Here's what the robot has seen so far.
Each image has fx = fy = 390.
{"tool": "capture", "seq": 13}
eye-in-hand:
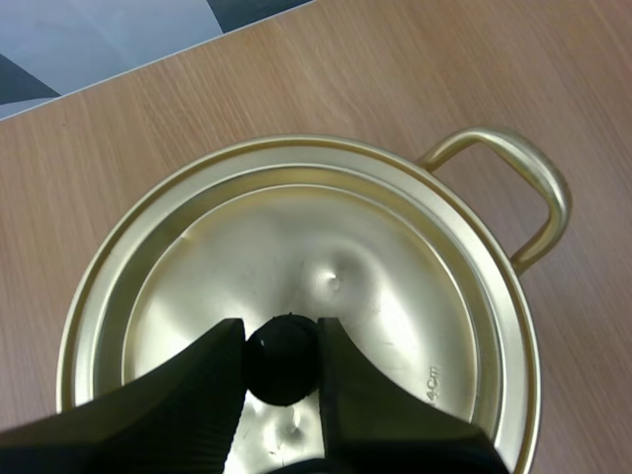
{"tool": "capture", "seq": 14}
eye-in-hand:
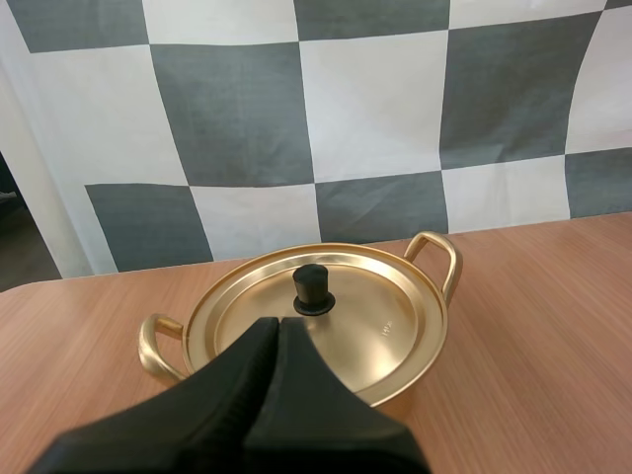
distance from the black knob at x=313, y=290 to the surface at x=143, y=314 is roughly 0.231 metres
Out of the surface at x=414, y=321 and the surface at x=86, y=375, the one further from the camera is the surface at x=86, y=375.
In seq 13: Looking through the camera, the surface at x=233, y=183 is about 0.153 metres away.
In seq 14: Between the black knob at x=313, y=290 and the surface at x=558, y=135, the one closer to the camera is the black knob at x=313, y=290.
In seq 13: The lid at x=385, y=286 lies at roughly 0.142 metres from the camera.
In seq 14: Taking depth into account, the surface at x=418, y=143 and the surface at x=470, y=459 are 0.334 metres apart.
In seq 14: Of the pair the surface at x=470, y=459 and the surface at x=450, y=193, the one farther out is the surface at x=450, y=193.
